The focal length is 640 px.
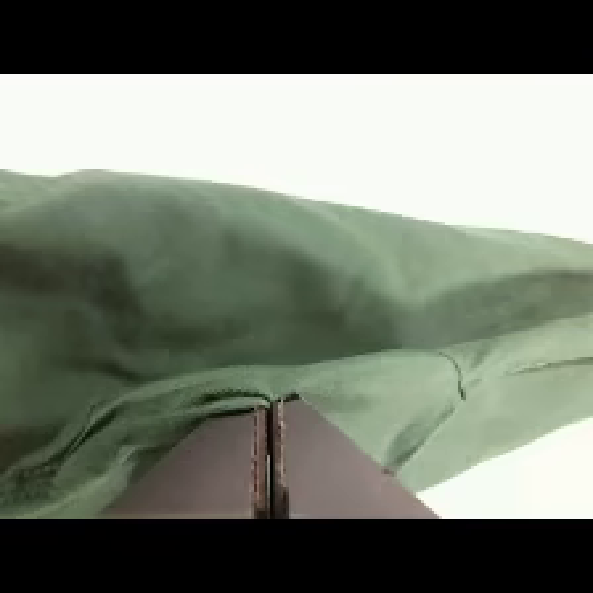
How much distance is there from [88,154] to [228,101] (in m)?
0.056

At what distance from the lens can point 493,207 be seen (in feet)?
1.143

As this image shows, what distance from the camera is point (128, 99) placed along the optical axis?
196 millimetres

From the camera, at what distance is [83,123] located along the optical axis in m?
0.189

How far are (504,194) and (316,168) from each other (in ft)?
0.475

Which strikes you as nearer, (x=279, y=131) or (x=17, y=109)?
(x=17, y=109)

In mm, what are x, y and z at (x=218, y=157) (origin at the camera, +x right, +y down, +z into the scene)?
(-20, -53, 224)

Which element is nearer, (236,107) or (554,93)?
(236,107)

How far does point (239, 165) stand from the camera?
232 mm

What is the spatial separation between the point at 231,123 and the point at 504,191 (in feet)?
0.622

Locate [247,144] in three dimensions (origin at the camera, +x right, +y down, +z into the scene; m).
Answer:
(-0.010, -0.059, 0.232)

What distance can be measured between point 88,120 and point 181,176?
1.46 inches

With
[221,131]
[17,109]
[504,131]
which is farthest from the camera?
[504,131]

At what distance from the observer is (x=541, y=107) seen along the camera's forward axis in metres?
0.356

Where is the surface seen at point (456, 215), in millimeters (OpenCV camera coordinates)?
(94, -47, 330)

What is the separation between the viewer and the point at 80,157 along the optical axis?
0.191m

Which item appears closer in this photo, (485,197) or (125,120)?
(125,120)

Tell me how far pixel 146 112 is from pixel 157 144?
11 millimetres

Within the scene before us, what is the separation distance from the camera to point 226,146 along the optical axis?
226 millimetres

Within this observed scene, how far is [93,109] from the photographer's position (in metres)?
0.190

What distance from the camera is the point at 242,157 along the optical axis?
0.759 ft

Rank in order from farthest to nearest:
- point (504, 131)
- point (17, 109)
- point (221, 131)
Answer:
point (504, 131), point (221, 131), point (17, 109)
